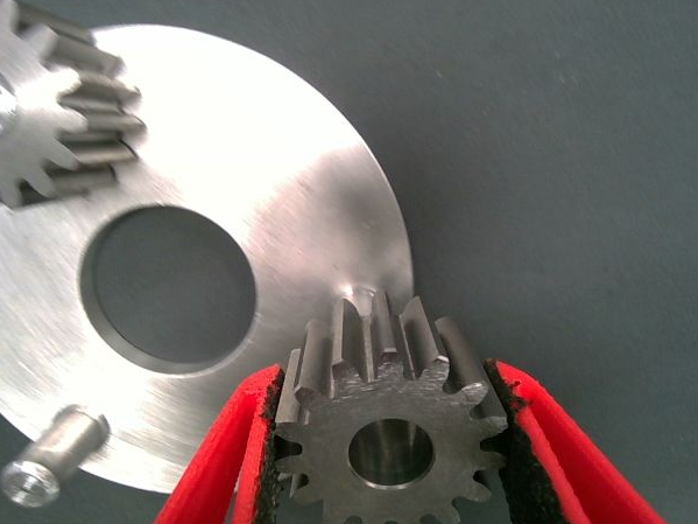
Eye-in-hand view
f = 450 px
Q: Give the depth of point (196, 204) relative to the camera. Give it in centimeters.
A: The depth is 12.1 cm.
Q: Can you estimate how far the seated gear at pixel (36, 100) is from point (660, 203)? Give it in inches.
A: 6.2 in or so.
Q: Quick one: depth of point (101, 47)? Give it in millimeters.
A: Maybe 109 mm.
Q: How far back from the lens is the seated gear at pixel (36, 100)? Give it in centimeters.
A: The camera is 8.9 cm from the seated gear at pixel (36, 100).
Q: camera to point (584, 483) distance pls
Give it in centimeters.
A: It's 6.6 cm away.
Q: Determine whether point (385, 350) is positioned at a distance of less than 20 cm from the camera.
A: Yes.
